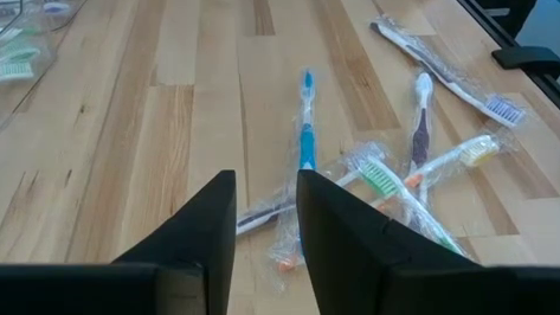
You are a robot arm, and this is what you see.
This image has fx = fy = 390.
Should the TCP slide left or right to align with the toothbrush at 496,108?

right

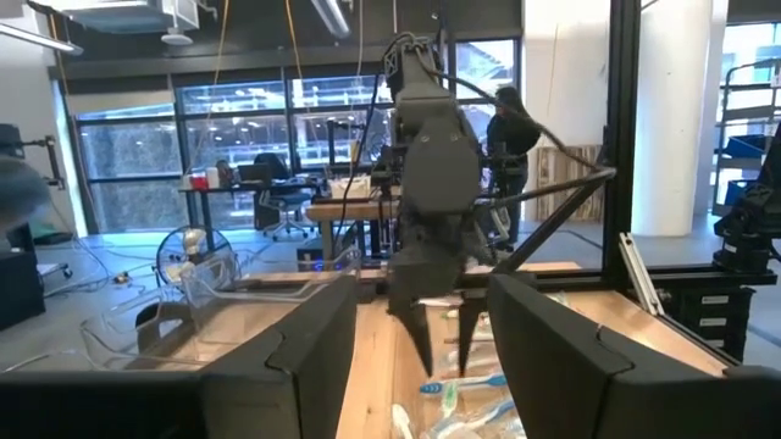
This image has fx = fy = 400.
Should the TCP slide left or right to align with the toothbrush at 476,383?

right

